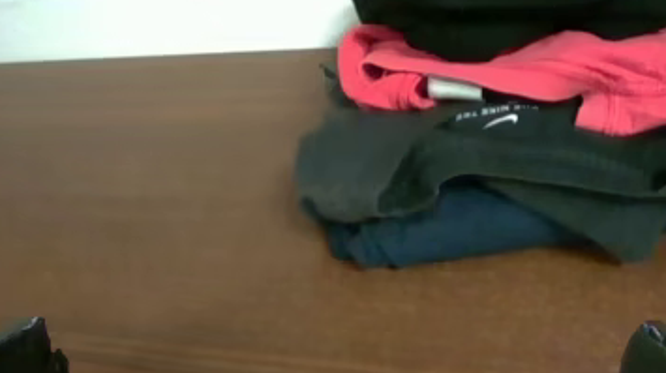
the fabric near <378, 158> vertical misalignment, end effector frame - 8 centimeters down.
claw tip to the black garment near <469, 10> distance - 28 centimeters.
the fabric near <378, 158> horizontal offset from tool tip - 2 centimeters right.
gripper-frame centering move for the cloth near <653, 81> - 16 centimeters right and 4 centimeters down.
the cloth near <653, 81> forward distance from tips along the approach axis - 22 centimeters.
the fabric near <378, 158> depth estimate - 33 centimeters.
